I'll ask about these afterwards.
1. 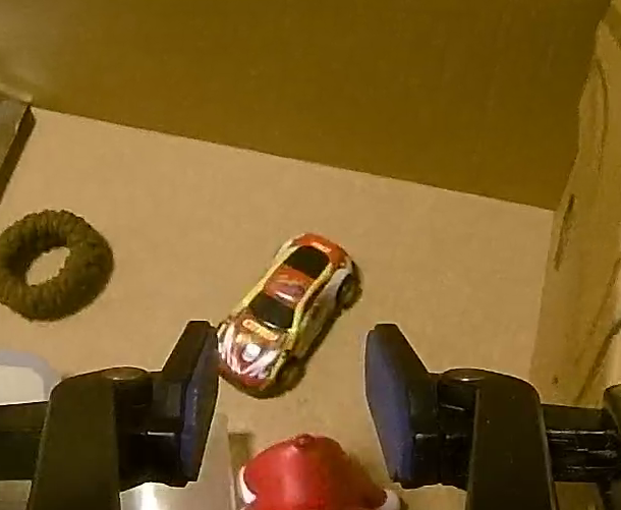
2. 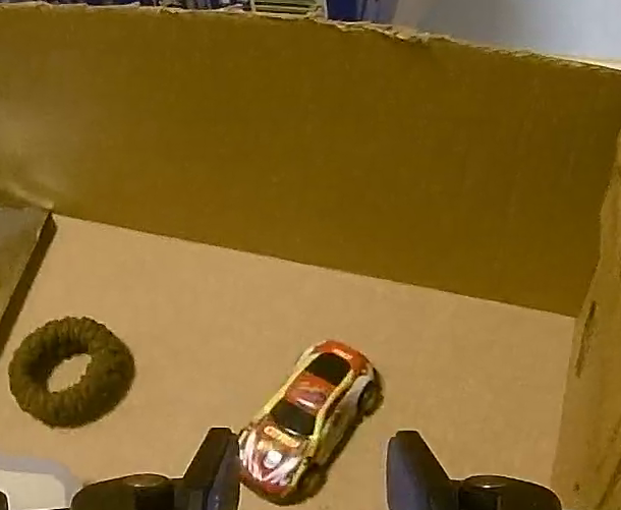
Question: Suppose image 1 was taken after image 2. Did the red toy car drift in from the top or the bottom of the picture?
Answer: The bottom

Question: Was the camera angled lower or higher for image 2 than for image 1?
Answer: Higher

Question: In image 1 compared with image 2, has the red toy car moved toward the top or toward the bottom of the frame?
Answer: Toward the top

